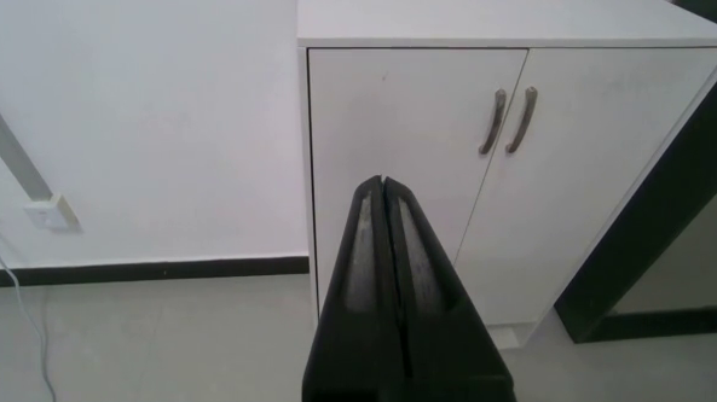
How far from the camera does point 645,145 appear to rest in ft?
1.901

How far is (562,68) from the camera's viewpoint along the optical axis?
0.476 m

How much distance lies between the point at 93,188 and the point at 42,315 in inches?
16.76

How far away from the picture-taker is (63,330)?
987 millimetres

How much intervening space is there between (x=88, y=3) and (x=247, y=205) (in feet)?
1.613

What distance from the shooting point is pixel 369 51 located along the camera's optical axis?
42.6 centimetres

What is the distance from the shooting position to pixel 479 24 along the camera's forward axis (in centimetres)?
45.7

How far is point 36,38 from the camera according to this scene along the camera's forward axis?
0.651m

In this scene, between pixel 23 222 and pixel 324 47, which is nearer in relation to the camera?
pixel 324 47

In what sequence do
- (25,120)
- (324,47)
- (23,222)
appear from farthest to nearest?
(23,222)
(25,120)
(324,47)

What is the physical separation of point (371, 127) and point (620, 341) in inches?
40.47

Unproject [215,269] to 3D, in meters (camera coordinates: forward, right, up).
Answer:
(1.091, -0.397, -0.191)

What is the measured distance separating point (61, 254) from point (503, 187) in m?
1.074

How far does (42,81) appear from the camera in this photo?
2.295 feet

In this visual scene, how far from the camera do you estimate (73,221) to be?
921 mm

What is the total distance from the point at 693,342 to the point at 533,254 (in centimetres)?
75.9

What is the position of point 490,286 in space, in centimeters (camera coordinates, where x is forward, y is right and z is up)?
(79.8, 26.4, -17.2)

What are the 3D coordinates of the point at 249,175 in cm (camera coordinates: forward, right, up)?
(89.3, -24.7, 5.7)

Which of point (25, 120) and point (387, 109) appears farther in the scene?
point (25, 120)

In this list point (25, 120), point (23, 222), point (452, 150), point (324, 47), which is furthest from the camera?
point (23, 222)

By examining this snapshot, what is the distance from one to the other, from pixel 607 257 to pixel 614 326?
256 mm

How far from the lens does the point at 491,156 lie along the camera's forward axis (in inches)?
21.95

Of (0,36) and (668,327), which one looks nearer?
(0,36)
